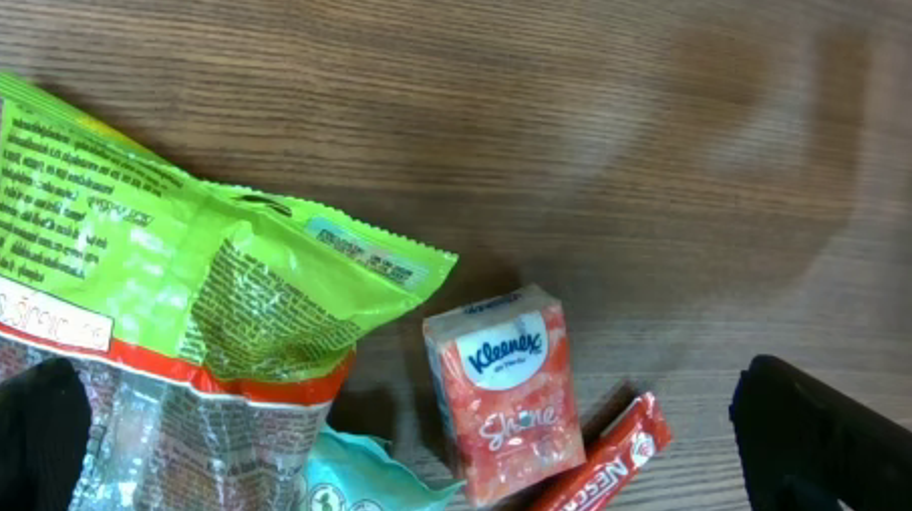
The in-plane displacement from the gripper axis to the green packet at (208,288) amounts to 0.06 m left and 0.04 m down.
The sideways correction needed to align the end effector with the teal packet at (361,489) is 0.02 m left.
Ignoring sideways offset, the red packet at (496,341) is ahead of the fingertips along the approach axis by 0.12 m.
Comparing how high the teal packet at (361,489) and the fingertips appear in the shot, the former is lower.
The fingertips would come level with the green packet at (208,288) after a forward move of 0.08 m.
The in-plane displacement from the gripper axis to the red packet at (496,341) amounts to 0.03 m right and 0.09 m down.
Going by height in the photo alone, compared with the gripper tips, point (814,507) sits lower.
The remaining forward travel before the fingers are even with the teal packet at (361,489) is 0.09 m.
